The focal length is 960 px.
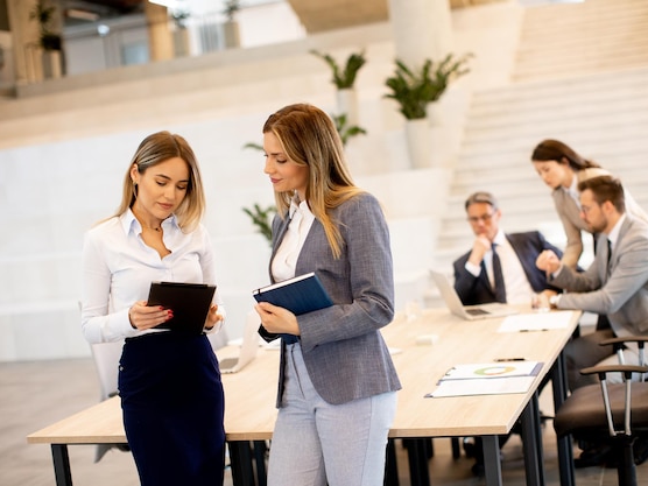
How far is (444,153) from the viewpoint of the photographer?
11.3m

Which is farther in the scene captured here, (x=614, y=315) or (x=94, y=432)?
(x=614, y=315)

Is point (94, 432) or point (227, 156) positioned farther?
point (227, 156)

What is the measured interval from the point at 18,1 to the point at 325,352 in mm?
18243

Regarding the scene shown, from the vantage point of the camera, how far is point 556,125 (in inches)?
442

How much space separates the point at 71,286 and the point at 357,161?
3.58 m

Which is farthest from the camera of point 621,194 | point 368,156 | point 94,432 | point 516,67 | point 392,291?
point 516,67

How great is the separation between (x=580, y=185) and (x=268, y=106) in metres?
8.12

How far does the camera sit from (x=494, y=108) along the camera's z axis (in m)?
12.0

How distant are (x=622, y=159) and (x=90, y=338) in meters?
8.57

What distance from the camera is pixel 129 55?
18.2 metres

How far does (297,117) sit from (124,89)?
14.9 metres

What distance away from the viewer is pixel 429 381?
3.58 m

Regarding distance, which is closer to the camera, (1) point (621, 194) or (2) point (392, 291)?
(2) point (392, 291)

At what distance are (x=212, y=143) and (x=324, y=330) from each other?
942 centimetres

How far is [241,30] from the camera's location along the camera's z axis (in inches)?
694

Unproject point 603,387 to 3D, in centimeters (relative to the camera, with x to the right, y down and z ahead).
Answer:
(104, 54, 357)

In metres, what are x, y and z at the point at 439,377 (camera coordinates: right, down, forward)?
(0.44, 0.51, 3.65)

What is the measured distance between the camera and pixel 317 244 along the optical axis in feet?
8.32

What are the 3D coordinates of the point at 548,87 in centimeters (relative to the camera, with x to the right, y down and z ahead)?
(287, -198, 1225)

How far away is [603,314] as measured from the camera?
5072 mm

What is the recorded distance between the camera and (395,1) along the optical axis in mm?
11866

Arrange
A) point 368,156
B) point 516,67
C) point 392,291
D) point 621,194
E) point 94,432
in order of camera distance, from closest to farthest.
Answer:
1. point 392,291
2. point 94,432
3. point 621,194
4. point 368,156
5. point 516,67
